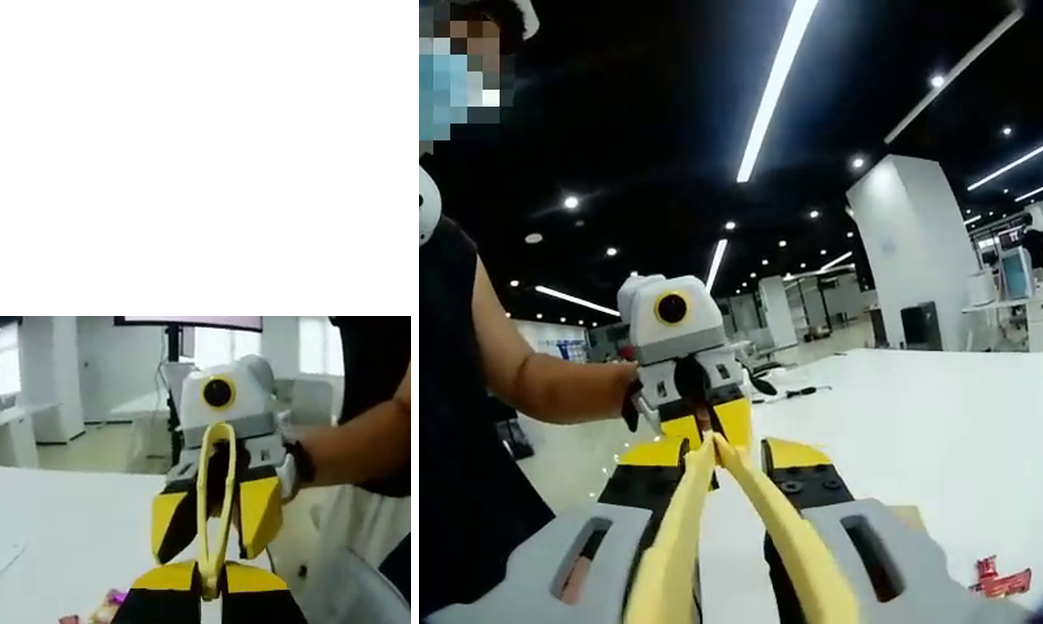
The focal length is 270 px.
Query: Under 5.3 ft from the camera, the stand @ [173, 344]?
Result: yes
Query: I'm trying to figure out how much farther back pixel [46, 441] is than pixel [10, 547]. Any idea, in feet?
Result: 10.9 ft
Query: Compute the depth of pixel [4, 419] in camera coordinates. (Unit: feet)
Result: 8.0 ft
